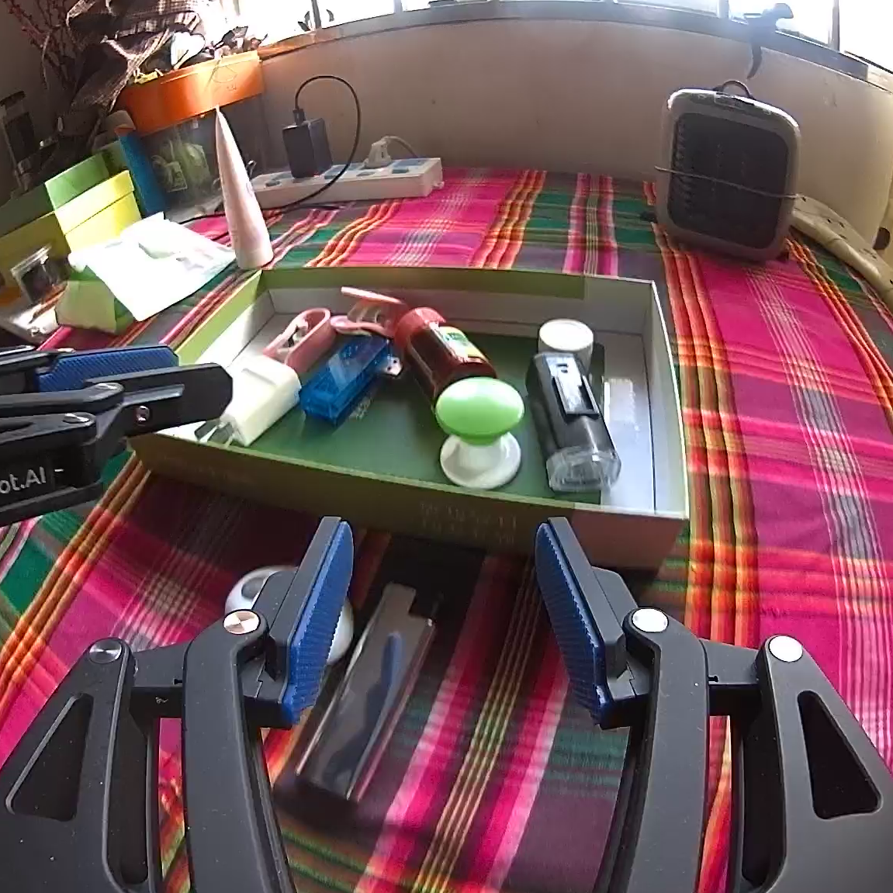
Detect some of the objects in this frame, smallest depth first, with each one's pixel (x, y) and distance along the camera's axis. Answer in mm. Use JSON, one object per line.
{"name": "white round object", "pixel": [244, 593], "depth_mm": 143}
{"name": "green and white knob", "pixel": [479, 415], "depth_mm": 175}
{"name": "white round object", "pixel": [491, 465], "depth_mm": 189}
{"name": "green cardboard box", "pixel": [379, 468], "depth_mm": 201}
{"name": "red bottle", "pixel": [441, 354], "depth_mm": 206}
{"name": "blue plastic clip", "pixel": [331, 392], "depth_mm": 219}
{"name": "white round object", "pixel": [564, 335], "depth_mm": 225}
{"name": "gray portable heater", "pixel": [726, 184], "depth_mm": 288}
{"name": "white power strip", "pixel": [404, 177], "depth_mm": 449}
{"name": "black power adapter", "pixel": [306, 140], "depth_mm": 465}

